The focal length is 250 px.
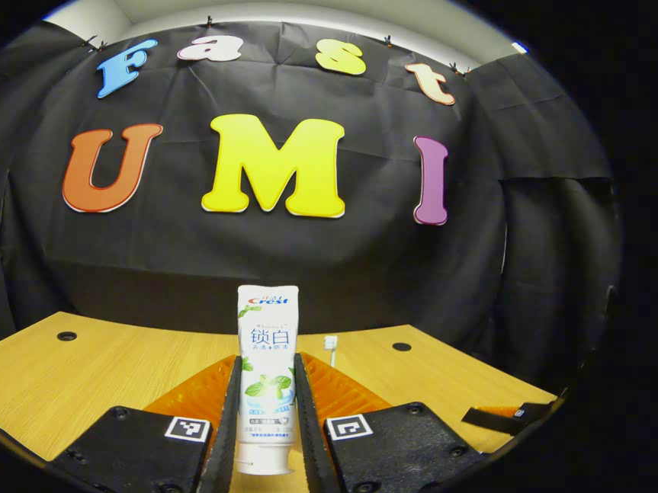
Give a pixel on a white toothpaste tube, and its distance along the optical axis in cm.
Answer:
(265, 356), 11.5 cm

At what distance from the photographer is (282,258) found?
1.788 feet

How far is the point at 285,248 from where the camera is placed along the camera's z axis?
1.796ft

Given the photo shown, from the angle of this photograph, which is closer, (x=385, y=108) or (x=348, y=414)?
(x=348, y=414)

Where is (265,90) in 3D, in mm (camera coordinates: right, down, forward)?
(-138, -490, 524)

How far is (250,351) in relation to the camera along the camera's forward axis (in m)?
0.116

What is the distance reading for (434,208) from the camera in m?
0.659

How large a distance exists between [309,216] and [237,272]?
224 mm

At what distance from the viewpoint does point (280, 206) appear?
1.786 feet

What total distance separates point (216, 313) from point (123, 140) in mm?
554

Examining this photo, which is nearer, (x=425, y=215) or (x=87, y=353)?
(x=87, y=353)

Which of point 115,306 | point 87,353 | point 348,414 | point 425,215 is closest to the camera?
point 348,414

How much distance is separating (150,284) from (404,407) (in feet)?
1.816

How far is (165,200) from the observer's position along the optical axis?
441mm

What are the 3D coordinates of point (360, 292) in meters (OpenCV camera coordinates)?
(0.086, 0.135, 0.635)

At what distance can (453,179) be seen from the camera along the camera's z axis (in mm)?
674

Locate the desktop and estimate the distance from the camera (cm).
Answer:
(88, 363), 21.1 cm

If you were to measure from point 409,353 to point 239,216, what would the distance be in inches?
20.91

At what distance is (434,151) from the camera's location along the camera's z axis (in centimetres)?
66.4
